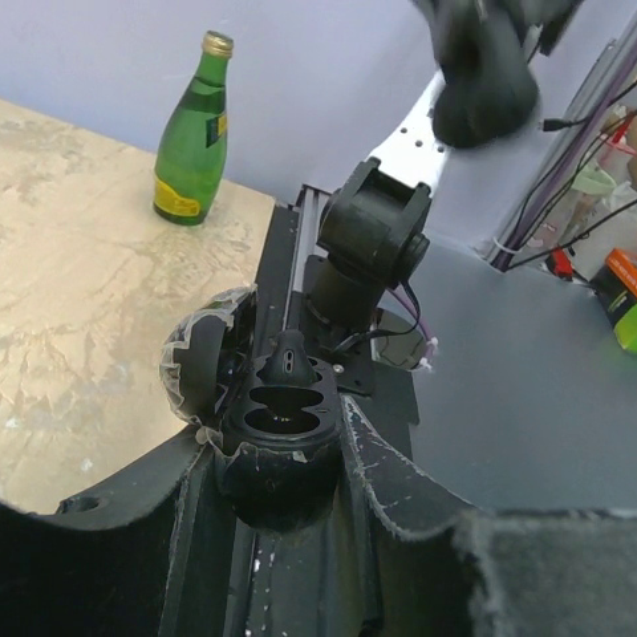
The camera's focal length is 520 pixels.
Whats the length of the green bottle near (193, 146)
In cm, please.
About 18.6 centimeters

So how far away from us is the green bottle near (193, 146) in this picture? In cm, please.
About 50.4 centimeters

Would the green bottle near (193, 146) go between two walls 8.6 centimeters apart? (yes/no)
Yes

